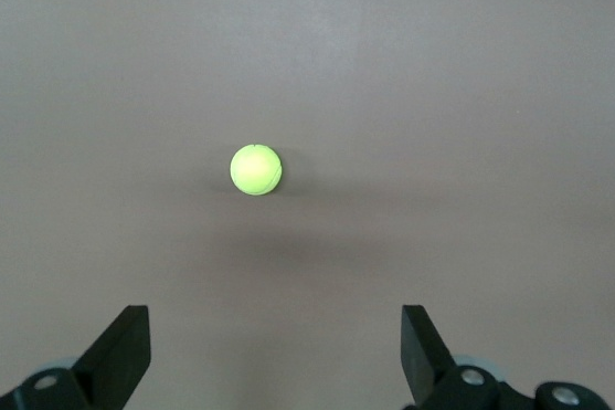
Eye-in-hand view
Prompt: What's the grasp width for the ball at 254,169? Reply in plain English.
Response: The ball at 254,169 is roughly 6.5 centimeters across.

